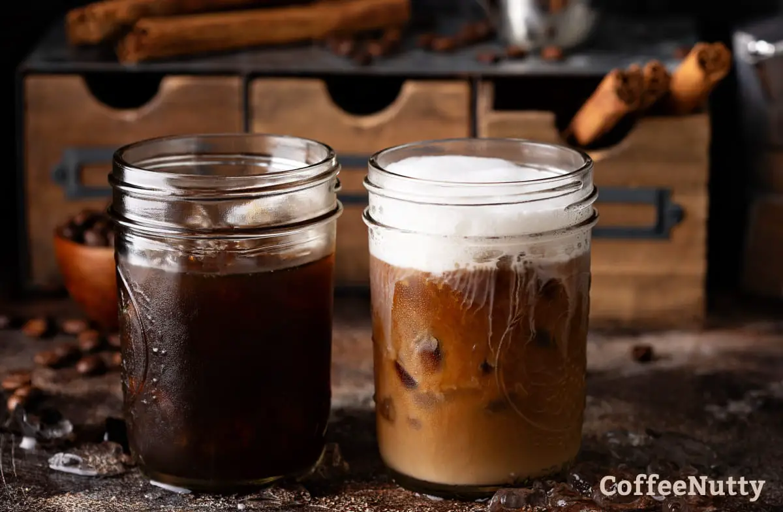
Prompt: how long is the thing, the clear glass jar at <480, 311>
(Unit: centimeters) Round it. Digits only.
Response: 11

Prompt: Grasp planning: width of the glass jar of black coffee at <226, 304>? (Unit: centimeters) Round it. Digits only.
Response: 6

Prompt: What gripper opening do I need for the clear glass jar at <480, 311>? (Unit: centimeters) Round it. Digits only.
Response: 6

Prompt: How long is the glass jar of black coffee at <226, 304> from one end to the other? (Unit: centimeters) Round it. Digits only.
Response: 10

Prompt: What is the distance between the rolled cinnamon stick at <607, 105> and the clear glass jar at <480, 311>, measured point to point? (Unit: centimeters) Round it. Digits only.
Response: 17

